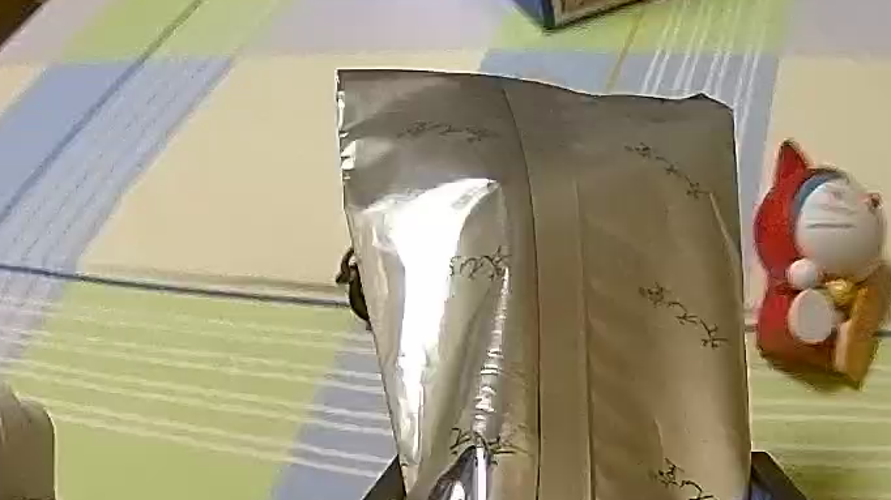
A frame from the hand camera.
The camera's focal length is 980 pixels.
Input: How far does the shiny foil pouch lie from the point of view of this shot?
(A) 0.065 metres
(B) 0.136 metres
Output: B
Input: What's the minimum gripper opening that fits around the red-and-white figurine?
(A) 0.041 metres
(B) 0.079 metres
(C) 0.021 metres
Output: A
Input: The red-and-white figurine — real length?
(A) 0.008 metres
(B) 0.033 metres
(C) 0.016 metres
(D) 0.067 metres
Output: D
